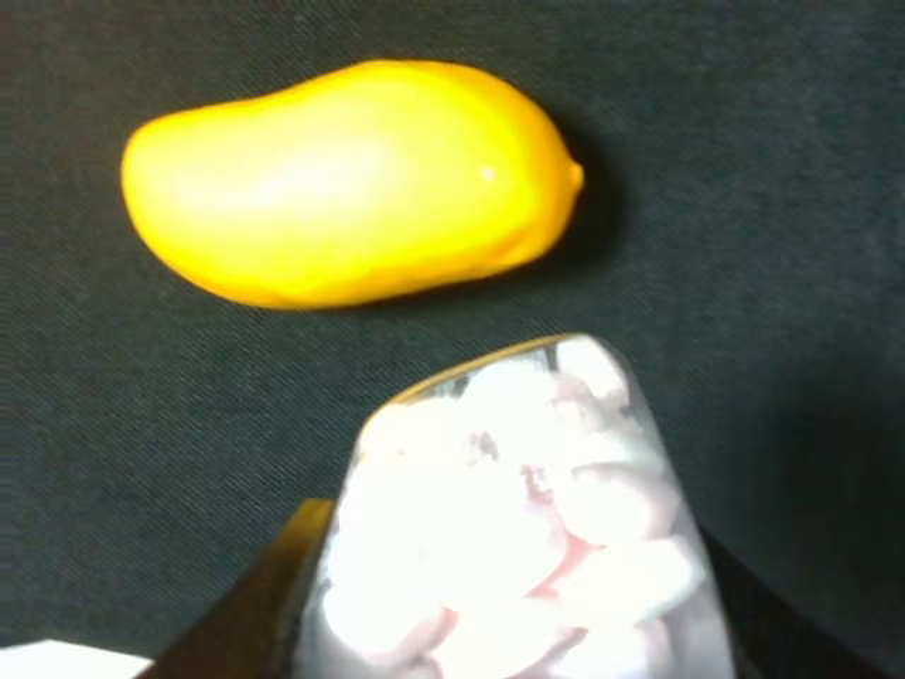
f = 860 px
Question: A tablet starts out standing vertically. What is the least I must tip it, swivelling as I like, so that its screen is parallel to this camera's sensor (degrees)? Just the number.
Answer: 78

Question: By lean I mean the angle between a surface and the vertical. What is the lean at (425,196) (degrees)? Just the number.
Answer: 82

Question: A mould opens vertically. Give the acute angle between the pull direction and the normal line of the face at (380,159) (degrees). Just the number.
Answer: 13

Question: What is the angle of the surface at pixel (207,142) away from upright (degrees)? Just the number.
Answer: 53

